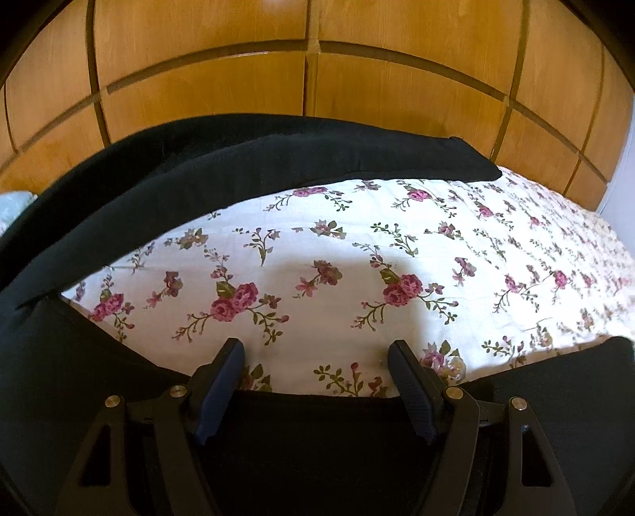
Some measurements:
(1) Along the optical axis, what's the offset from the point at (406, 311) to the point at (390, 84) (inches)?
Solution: 6.1in.
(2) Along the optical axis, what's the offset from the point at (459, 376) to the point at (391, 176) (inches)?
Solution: 5.1in.
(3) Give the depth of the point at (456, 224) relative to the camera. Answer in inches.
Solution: 7.5in.
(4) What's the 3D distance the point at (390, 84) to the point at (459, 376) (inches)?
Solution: 15.9in.
